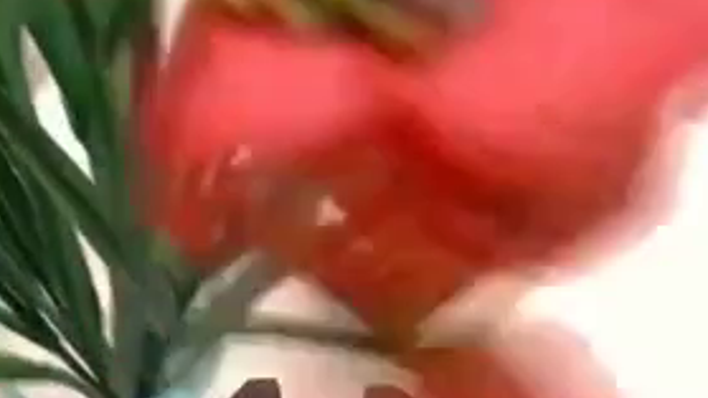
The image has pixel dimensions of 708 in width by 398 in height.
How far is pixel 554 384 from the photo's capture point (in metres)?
0.297

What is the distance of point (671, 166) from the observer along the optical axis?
0.353 m

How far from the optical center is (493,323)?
306mm

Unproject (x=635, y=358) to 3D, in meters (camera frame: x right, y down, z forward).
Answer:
(0.101, 0.059, 0.307)

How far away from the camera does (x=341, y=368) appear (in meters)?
0.289

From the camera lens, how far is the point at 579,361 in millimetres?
304

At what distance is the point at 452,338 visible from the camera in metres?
0.301

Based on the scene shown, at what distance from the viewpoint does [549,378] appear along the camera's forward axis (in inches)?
11.74

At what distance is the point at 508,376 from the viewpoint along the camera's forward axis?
296 mm

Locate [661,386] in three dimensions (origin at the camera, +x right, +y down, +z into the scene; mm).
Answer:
(109, 68, 303)

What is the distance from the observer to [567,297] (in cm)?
31.6
